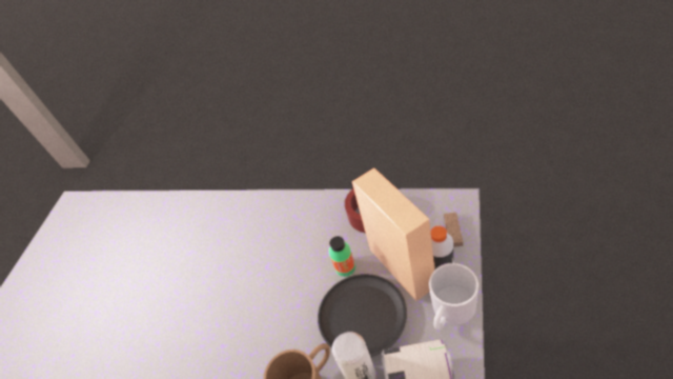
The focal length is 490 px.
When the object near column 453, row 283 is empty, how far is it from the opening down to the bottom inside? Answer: about 72 millimetres
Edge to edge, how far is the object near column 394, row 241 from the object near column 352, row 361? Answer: about 151 millimetres
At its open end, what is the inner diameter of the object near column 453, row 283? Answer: about 79 millimetres
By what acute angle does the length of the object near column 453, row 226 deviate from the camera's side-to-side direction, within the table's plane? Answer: about 89°
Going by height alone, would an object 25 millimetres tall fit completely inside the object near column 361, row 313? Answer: no
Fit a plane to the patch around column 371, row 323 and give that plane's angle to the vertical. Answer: about 90°
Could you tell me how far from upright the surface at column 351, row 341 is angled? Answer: about 90°
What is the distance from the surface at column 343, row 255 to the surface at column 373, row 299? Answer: about 105 millimetres
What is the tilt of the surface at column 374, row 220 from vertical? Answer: about 0°
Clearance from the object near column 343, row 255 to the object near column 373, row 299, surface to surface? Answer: about 13 millimetres
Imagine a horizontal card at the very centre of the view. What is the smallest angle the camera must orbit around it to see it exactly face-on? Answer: about 43°
